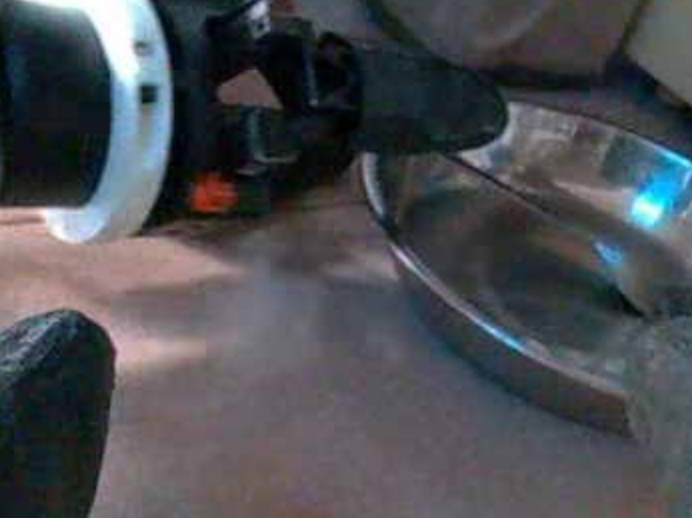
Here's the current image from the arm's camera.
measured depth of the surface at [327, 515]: 185 millimeters
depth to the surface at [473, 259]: 275 millimeters
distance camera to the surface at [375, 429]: 210 millimeters
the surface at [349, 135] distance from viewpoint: 214 millimeters
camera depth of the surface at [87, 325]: 91 millimeters
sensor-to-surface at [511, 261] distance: 280 millimeters
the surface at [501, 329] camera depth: 206 millimeters
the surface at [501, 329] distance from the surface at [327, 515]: 65 millimeters
